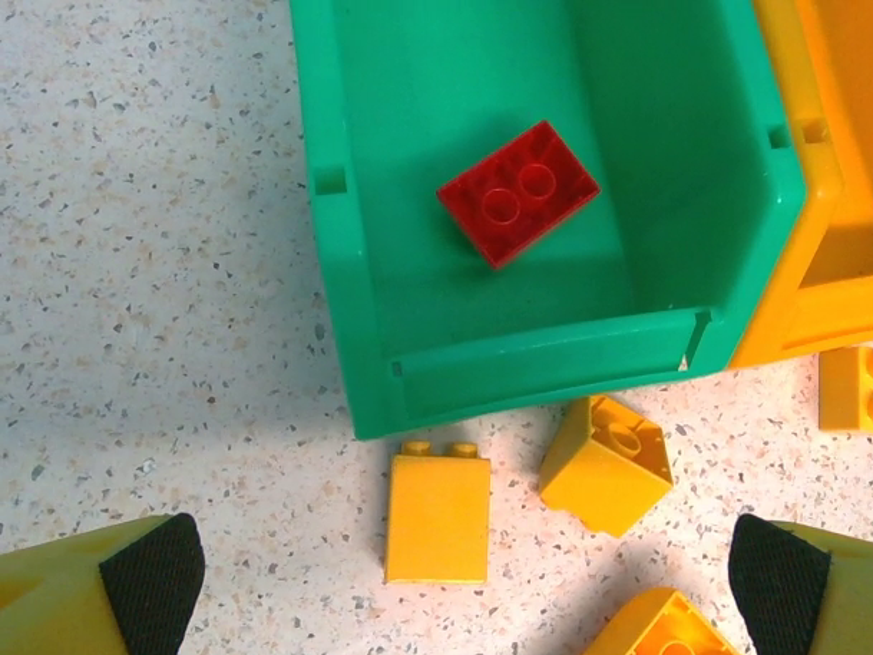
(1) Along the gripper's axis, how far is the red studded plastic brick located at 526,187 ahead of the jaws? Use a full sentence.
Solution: Depth-wise, along the approach, the red studded plastic brick located at 526,187 lies in front of the fingers by 13 centimetres.
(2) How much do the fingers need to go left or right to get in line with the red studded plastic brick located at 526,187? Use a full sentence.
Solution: Relative to the jaws, the side-to-side position of the red studded plastic brick located at 526,187 is 2 centimetres to the right.
